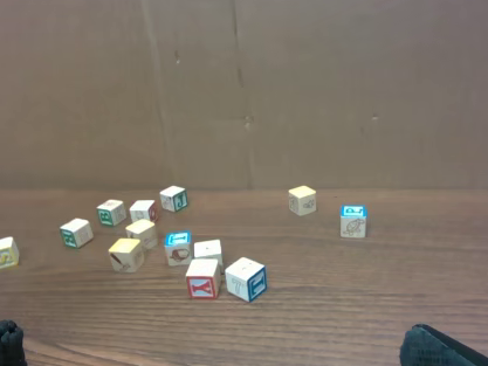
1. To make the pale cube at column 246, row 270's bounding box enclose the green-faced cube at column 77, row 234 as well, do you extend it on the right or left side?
left
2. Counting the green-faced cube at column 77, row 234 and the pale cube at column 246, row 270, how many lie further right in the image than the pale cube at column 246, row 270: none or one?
none
